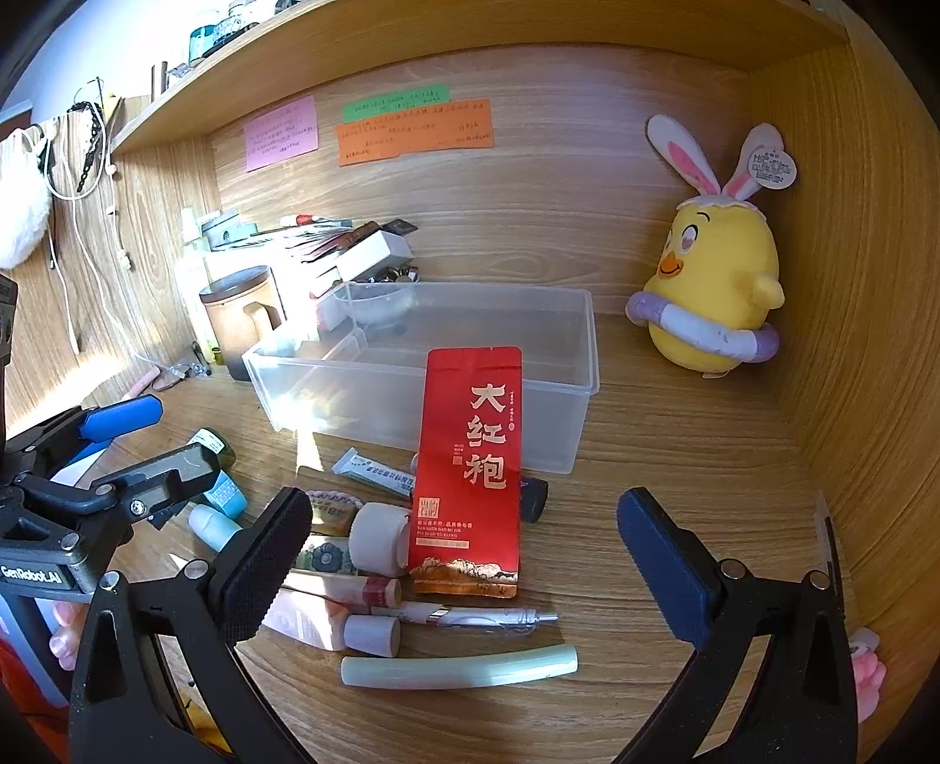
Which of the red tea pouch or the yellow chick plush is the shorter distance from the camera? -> red tea pouch
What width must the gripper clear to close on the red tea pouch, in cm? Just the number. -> 5.3
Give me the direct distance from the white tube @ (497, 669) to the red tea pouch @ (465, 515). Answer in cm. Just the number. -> 7.8
